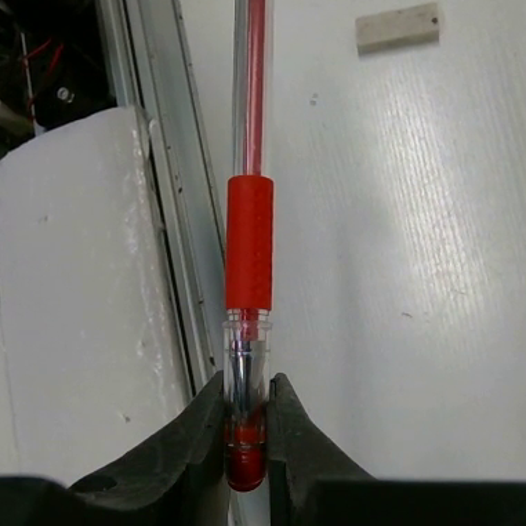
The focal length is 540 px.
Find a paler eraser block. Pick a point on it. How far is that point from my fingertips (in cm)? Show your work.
Where the fingertips would meet: pixel (250, 384), depth ≈ 14.9 cm
Paler eraser block: pixel (398, 26), depth ≈ 35.6 cm
Ahead = object depth − fingertip depth = 35.6 − 14.9 = 20.7 cm
Right of the fingertips ≈ 9.0 cm
Down from the fingertips ≈ -21.0 cm
Total distance = √(ahead² + right² + down²) = √(20.7² + 9.0² + (-21.0)²) = 30.8 cm
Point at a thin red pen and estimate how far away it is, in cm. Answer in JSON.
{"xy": [249, 242], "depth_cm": 11.5}
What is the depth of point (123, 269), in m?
0.401
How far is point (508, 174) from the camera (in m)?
0.335
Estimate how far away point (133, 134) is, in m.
0.414
